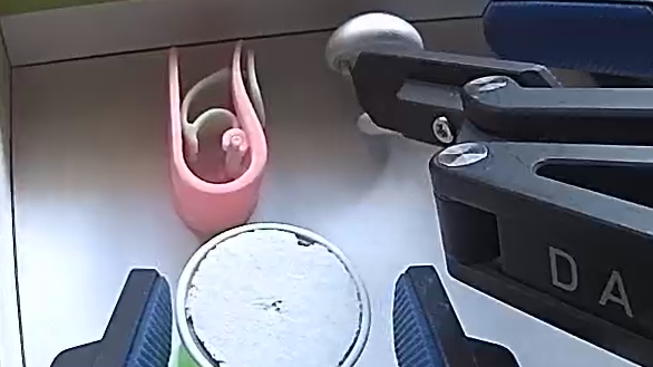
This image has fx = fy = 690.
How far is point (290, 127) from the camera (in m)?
0.180
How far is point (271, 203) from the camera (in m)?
0.165
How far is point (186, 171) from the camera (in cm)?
14.7
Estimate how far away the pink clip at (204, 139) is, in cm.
15.8
